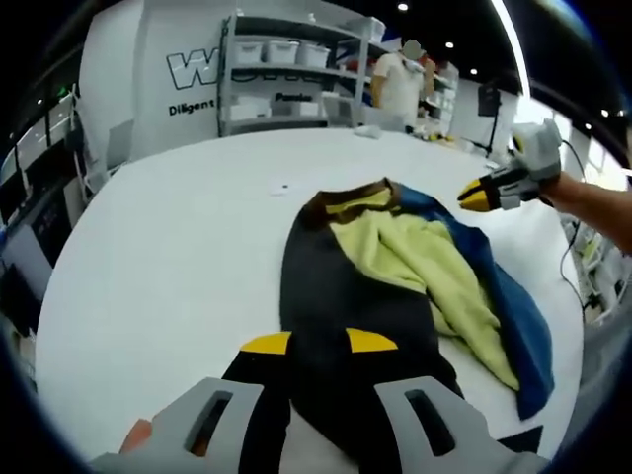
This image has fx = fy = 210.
Find the distance between the point at (x=209, y=304) and the camera. [mm] Reply in plain English.
158 mm, roughly.
What distance separates the table near (x=178, y=228) from the camera, in mm? Reply in plain English.
I'd estimate 237 mm.
Nearer to camera: the point at (x=193, y=358), or the point at (x=462, y=121)? Reply in plain English.
Going with the point at (x=193, y=358).
how far is it the point at (x=460, y=140) to the table near (x=178, y=228)
[mm] Reply in plain English.
It's about 1901 mm.
